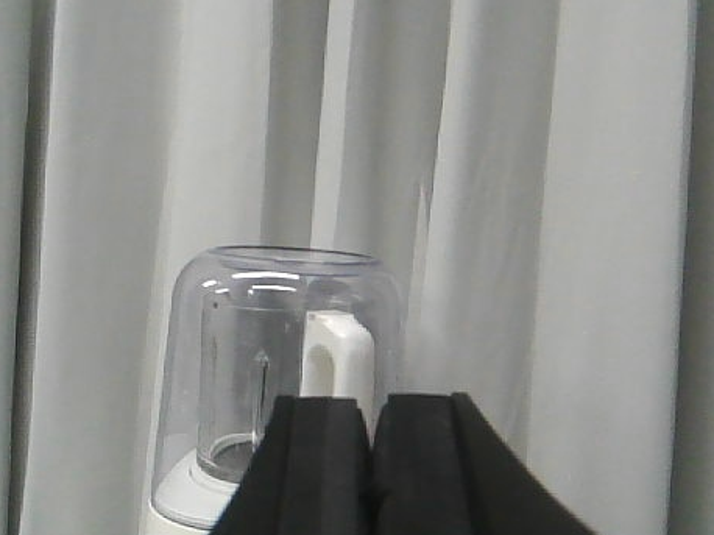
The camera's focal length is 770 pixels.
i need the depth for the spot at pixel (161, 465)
67.4 centimetres.
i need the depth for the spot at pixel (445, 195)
73.1 centimetres.
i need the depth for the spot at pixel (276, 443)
10.0 centimetres.
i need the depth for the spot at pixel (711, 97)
73.3 centimetres.
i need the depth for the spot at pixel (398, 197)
76.6 centimetres.
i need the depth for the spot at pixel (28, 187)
80.0 centimetres.
